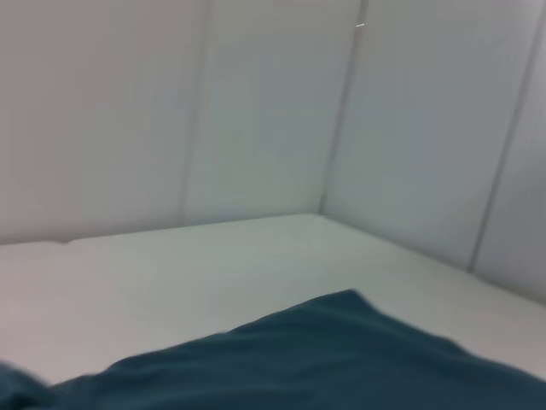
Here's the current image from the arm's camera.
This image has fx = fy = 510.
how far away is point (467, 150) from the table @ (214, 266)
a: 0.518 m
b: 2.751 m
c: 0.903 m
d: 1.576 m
a: 0.518 m
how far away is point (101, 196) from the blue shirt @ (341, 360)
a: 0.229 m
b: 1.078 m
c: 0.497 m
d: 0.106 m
c: 0.497 m
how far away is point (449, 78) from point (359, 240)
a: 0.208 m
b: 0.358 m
b: 0.358 m
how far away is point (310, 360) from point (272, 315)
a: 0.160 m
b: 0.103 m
b: 0.103 m
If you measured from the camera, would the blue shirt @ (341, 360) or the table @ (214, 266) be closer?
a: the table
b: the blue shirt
b: the blue shirt
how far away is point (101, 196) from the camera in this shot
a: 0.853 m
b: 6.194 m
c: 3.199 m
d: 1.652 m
a: 0.853 m
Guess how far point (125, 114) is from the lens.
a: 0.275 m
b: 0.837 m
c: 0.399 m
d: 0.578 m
b: 0.837 m
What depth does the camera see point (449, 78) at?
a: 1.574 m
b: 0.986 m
b: 0.986 m
